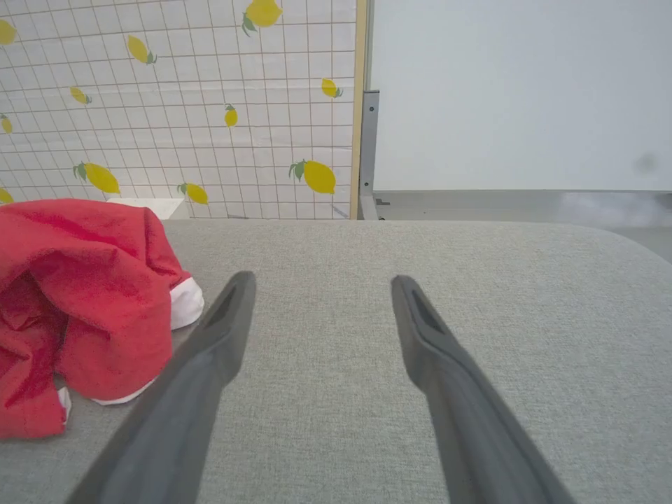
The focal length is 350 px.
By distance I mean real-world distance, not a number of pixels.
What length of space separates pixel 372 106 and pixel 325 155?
21.9 cm

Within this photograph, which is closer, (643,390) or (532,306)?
(643,390)

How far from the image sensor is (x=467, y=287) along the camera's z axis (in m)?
0.309

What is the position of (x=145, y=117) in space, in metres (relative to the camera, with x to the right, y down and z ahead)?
(-0.459, -0.326, 0.797)

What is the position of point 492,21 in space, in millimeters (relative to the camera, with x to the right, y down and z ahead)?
(382, -563, 852)

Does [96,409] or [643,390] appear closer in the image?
[96,409]

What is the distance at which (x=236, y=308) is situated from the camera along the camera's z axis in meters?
0.088

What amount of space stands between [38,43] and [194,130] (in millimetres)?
379

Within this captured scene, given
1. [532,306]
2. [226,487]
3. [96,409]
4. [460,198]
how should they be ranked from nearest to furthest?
[226,487], [96,409], [532,306], [460,198]

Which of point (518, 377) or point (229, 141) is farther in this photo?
point (229, 141)

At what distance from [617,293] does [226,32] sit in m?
0.786

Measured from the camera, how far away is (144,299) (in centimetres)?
21.4

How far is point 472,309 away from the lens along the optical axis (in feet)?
0.931

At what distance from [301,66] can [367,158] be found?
1.144ft

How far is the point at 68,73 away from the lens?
0.733 m

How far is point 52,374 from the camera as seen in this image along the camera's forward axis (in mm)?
209

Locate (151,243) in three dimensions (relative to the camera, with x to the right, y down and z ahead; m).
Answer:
(-0.134, -0.006, 0.243)

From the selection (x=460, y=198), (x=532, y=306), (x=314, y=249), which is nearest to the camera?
(x=532, y=306)

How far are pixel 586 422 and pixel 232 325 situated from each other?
233mm

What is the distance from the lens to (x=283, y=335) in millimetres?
257

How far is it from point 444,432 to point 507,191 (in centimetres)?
119.7

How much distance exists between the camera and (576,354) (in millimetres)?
254

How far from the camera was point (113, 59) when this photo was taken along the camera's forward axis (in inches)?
28.39
